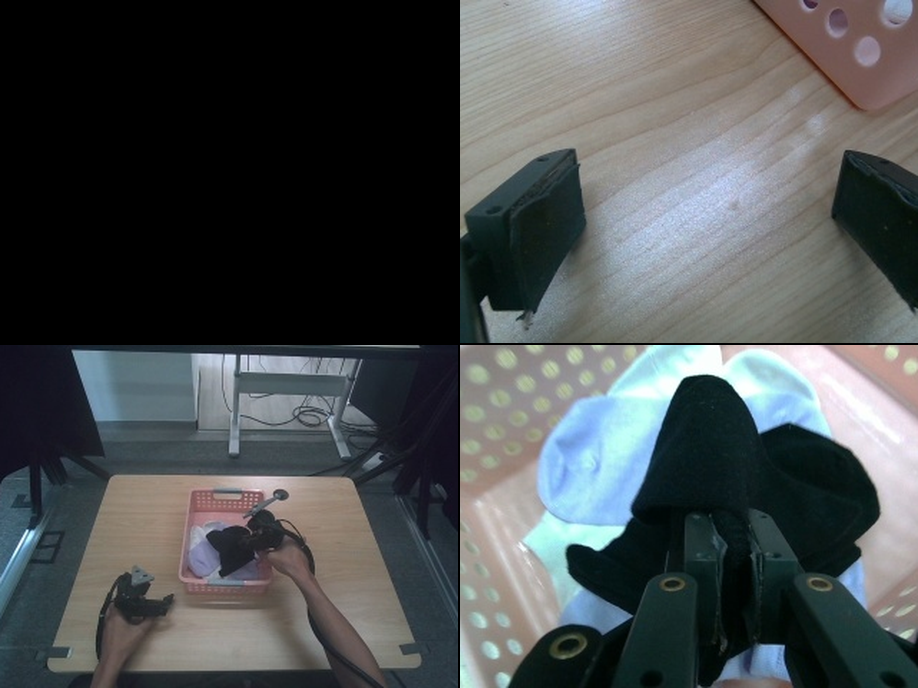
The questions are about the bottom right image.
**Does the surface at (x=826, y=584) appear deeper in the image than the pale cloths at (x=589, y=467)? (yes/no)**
No.

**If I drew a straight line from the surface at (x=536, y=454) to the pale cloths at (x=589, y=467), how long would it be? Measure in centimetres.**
roughly 4 cm

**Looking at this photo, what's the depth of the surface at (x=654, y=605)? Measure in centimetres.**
Looks like 6 cm.

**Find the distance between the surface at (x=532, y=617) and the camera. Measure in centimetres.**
The depth is 17 cm.

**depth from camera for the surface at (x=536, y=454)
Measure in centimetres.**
The camera is 20 cm from the surface at (x=536, y=454).

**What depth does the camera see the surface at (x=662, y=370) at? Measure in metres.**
It's 0.20 m away.

